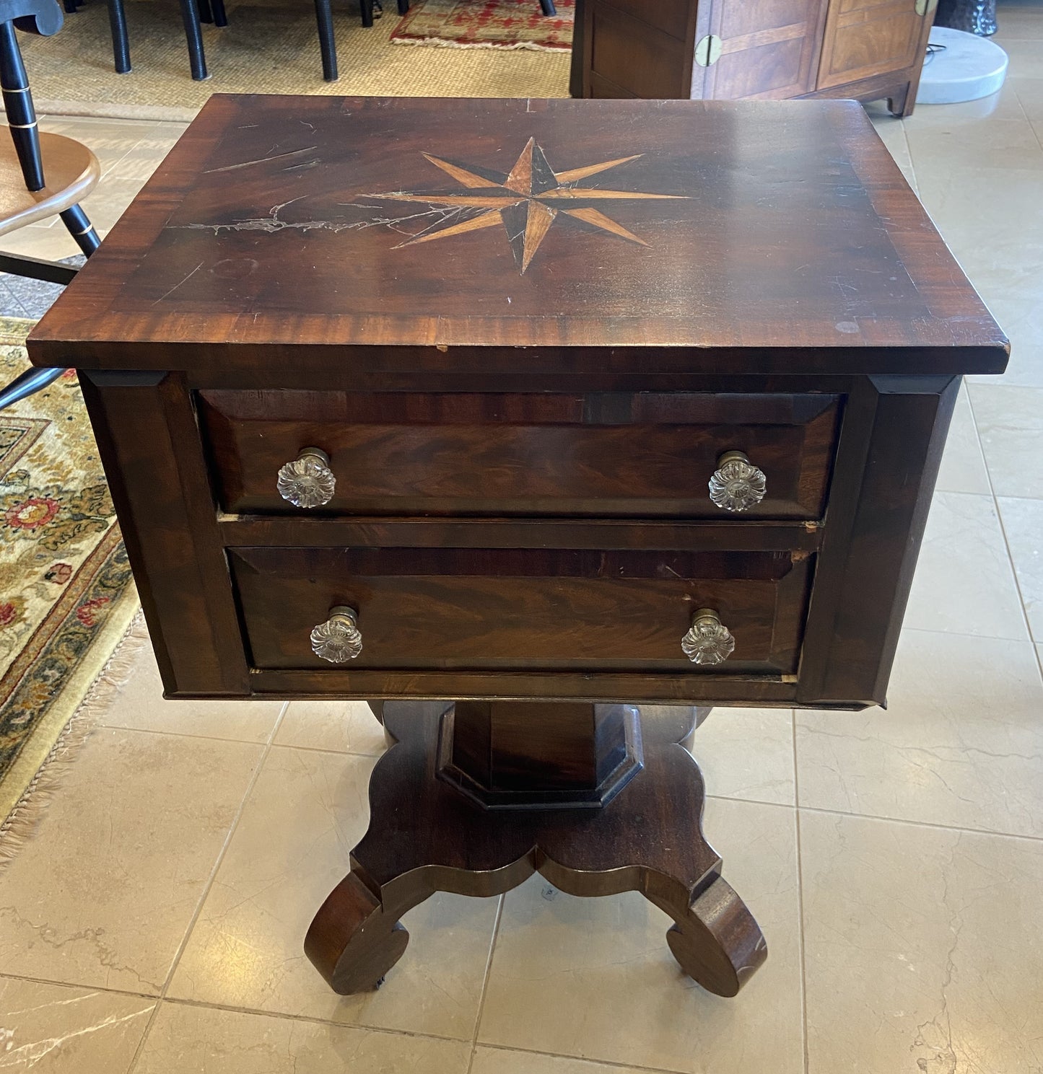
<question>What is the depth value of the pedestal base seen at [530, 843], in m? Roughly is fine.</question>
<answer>Close to 1.29 m.</answer>
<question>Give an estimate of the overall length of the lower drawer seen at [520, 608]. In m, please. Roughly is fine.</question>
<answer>Somewhere around 0.39 m.</answer>
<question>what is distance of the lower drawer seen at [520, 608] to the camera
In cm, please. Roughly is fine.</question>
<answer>Maybe 109 cm.</answer>
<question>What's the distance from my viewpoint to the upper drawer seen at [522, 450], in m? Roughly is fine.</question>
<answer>The upper drawer seen at [522, 450] sits about 1.01 m away.</answer>
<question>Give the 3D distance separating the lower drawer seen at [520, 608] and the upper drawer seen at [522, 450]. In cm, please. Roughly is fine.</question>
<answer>It's about 13 cm.</answer>
